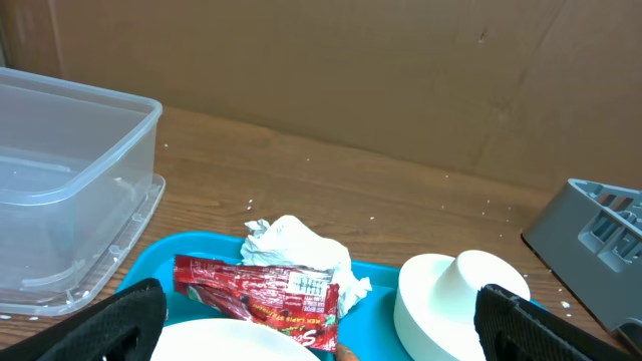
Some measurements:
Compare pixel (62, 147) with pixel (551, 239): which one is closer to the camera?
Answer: pixel (62, 147)
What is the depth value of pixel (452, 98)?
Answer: about 57.8 centimetres
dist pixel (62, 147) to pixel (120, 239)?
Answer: about 15.1 centimetres
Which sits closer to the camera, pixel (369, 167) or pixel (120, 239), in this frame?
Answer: pixel (120, 239)
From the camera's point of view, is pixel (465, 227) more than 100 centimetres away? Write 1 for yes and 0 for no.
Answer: 0
